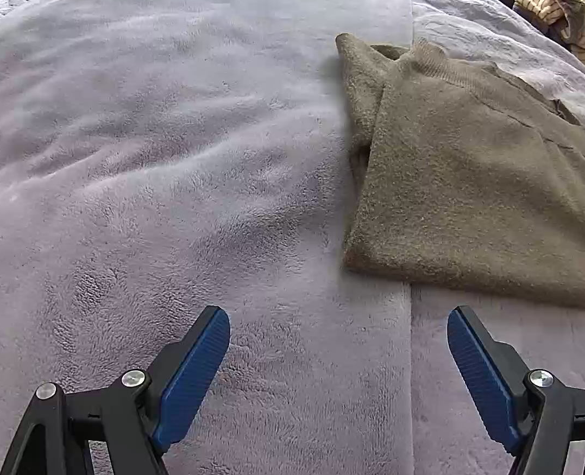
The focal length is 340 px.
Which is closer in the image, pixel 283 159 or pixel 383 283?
pixel 383 283

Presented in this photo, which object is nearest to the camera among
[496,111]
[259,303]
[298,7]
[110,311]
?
[110,311]

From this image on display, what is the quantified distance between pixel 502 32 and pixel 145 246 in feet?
2.096

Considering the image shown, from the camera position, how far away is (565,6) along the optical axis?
1.344 feet

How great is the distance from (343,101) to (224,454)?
244 millimetres

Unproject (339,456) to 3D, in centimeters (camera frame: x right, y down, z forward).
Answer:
(1.7, 9.5, 12.2)

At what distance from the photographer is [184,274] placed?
0.151m

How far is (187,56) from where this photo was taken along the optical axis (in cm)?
23.9

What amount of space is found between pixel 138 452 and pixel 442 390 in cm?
14.7

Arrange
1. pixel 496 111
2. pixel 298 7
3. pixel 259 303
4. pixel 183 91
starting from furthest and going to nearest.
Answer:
pixel 298 7 → pixel 496 111 → pixel 183 91 → pixel 259 303

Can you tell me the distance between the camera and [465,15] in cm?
44.1

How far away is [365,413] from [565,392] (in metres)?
0.095

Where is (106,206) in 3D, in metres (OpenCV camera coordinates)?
(-0.098, -0.015, 0.155)

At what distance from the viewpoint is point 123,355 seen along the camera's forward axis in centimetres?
12.2

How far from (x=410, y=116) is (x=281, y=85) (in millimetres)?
105

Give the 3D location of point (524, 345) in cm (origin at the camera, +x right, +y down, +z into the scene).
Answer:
(13.8, 6.9, 16.2)

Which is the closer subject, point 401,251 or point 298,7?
point 401,251

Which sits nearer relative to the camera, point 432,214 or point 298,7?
point 432,214

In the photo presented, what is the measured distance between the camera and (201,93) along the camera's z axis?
0.724ft

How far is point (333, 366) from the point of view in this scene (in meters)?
0.146

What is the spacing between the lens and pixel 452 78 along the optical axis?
0.895ft

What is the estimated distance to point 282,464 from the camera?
0.119 metres

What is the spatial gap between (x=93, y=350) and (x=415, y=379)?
0.493 feet
